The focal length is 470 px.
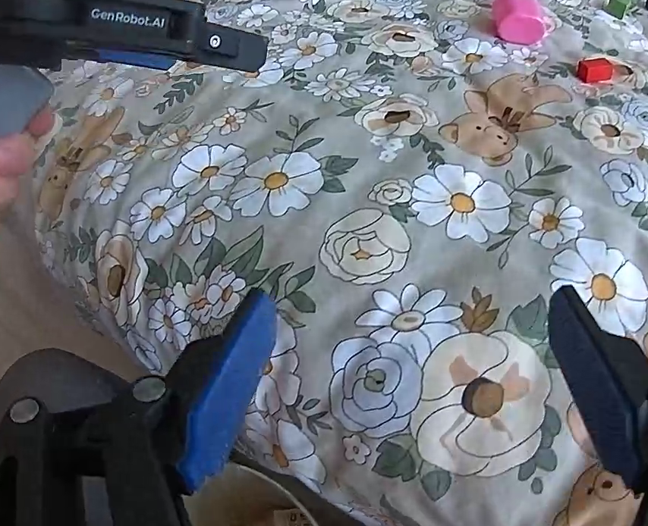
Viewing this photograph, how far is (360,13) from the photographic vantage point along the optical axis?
58.7 centimetres

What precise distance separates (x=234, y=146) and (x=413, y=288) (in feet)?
0.778

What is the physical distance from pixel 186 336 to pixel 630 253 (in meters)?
0.358

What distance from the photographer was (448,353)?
282mm

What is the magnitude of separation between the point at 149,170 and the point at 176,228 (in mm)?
85

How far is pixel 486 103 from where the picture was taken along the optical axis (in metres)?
0.442

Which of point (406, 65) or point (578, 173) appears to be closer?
point (578, 173)

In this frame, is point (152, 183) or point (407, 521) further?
point (152, 183)

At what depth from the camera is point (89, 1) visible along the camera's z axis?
0.128 meters

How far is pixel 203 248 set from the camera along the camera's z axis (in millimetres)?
375

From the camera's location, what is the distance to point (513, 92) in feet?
1.432

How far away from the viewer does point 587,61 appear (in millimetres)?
432

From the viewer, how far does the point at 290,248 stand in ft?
1.143

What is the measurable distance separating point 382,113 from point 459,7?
276 millimetres

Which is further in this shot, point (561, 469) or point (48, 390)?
point (48, 390)

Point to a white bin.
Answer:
(215, 518)

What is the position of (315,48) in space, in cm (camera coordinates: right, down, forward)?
(-1.7, -26.6, 54.3)

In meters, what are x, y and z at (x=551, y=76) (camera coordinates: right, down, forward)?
(0.252, -0.205, 0.445)
